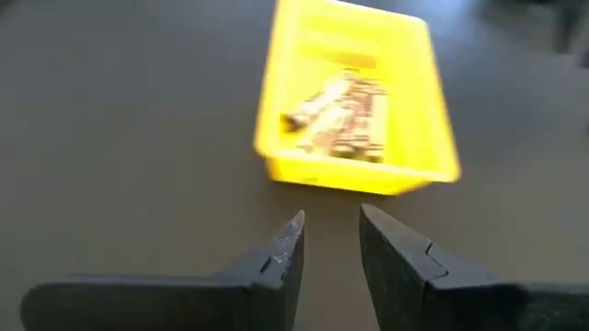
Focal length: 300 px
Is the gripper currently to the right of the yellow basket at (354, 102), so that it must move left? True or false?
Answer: false
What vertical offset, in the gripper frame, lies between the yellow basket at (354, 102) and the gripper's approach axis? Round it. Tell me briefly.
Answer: 0.02 m up.
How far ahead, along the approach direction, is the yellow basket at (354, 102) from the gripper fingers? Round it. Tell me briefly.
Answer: 0.16 m in the pointing direction.
